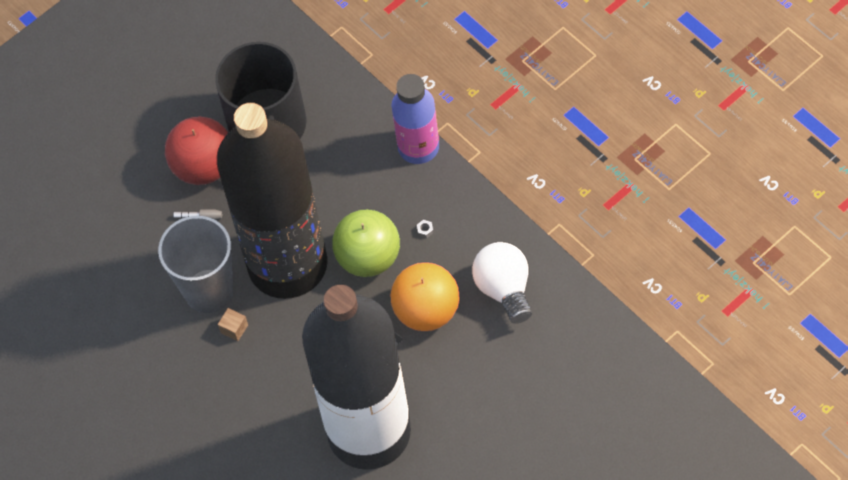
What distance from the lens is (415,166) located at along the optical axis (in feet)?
8.434

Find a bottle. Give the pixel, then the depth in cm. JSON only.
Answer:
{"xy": [272, 204], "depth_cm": 232.0}

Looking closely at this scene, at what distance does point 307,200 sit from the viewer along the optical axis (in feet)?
7.766

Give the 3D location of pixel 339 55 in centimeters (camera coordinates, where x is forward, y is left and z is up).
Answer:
(264.4, 9.6, 21.0)

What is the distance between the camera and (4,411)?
246.5cm

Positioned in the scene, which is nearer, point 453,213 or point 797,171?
point 453,213

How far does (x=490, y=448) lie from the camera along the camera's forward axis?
240.9cm

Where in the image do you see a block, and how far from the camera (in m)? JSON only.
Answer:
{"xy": [233, 324], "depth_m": 2.471}

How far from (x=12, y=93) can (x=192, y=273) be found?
0.326 m

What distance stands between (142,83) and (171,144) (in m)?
0.140

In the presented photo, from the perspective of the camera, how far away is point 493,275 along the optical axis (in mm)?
2443

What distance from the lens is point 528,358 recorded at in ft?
8.051

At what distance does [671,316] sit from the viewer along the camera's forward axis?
3.342m

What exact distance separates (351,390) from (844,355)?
4.127 feet

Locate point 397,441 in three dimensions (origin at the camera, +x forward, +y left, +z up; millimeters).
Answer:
(2379, 27, -206)

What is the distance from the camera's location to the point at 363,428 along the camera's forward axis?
2311 millimetres

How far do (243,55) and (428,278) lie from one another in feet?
1.115

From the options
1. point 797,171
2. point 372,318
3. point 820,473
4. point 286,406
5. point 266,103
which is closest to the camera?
point 372,318

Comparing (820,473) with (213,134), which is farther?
(820,473)
